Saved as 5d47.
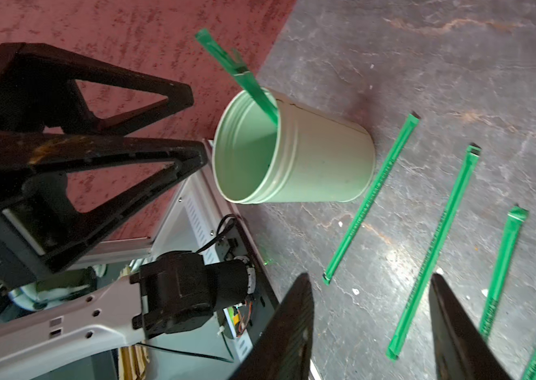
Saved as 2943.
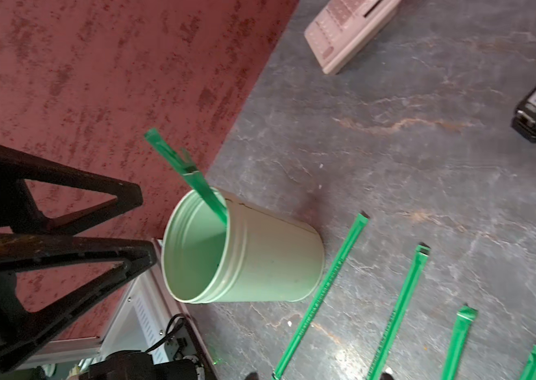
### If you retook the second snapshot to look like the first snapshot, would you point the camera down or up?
Down.

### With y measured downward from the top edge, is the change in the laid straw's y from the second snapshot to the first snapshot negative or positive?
Negative.

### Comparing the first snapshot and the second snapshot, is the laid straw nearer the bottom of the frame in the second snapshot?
Yes.

